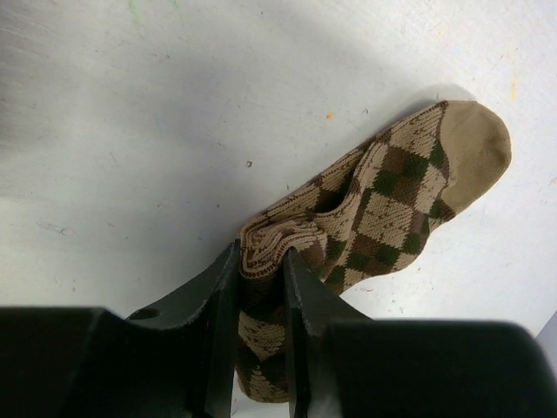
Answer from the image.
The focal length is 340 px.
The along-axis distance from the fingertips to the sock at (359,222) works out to 3.1 centimeters.
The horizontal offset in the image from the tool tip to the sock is 4.9 centimeters right.
